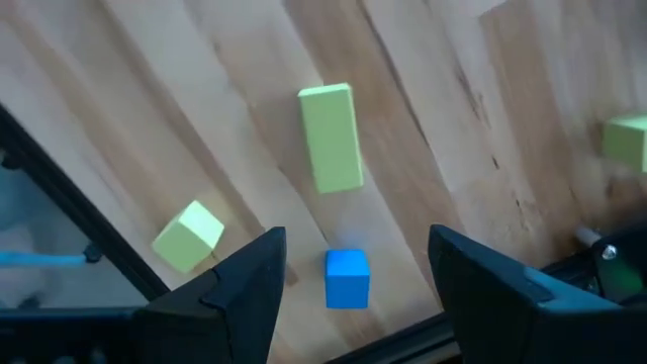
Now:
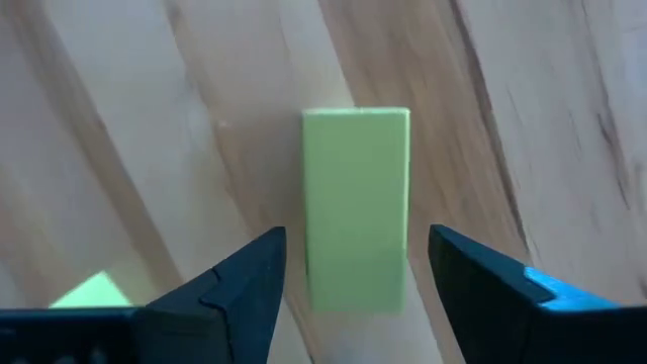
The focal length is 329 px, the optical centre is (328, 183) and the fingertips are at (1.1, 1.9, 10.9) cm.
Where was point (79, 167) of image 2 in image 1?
[174, 141]
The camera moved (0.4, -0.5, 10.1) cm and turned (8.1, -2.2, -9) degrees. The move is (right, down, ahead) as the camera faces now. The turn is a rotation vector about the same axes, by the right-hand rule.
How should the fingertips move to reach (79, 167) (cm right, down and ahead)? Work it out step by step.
Same point in image 1: (174, 141)
Lens distortion: small
Corrected for the turn = (174, 141) rotated by (-8.1, 2.2, 9) degrees = (196, 166)
Parallax in x = 196 - 79 = 117 px
Pixels from centre = 196 - 328 = -132 px
Depth = (focal length * move right - pixels from centre * move ahead) / parallax = (329 * 0.4 - (-132) * 10.1) / 117 = (131.6 - (-1333.2)) / 117 = 1464.8 / 117 = 12.5 cm
Right of the camera = (x - centre x) * depth / focal length = (79 - 328) * 12.5 / 329 = -9.5 cm
Down from the camera = (y - centre y) * depth / focal length = (167 - 183) * 12.5 / 329 = -0.6 cm
From the fingertips = (right, down, depth) - fingertips = (-9.5, -0.6, 12.5) - (1.1, 1.9, 10.9) = (-10.6, -2.5, 1.6) cm
Would the fingertips close on that exact spot? no
